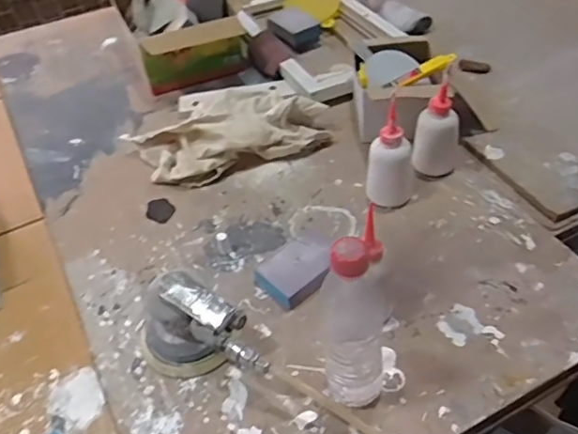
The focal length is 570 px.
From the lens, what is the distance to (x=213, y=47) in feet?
3.43

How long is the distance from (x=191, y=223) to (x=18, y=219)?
0.26 meters

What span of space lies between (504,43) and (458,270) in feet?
2.94

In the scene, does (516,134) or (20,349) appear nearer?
(20,349)

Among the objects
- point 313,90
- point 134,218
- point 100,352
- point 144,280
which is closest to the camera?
point 100,352

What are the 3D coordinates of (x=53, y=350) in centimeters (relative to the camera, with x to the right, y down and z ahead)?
(-27.7, 15.8, 68.3)

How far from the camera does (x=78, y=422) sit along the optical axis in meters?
0.61

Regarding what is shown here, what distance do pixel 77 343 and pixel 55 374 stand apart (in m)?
0.05

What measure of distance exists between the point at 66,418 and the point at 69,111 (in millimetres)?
630

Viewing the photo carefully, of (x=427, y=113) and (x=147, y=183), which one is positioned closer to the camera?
(x=427, y=113)

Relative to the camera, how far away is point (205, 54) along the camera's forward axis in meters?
1.05

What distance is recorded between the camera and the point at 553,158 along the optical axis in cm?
86.7

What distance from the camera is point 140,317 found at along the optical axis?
28.10 inches

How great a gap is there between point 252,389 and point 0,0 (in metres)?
1.78

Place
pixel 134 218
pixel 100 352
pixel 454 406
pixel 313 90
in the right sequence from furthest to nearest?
pixel 313 90
pixel 134 218
pixel 100 352
pixel 454 406

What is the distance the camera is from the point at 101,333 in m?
0.70

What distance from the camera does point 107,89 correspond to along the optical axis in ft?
3.62

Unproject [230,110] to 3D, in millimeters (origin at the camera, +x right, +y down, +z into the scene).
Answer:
(-96, -174, 941)

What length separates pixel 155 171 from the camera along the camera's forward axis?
894 millimetres

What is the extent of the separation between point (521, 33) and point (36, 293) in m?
1.20

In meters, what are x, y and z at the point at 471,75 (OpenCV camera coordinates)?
(0.340, -0.263, 1.055)

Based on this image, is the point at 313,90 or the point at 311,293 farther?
the point at 313,90

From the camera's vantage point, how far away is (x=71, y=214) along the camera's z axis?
2.811 ft
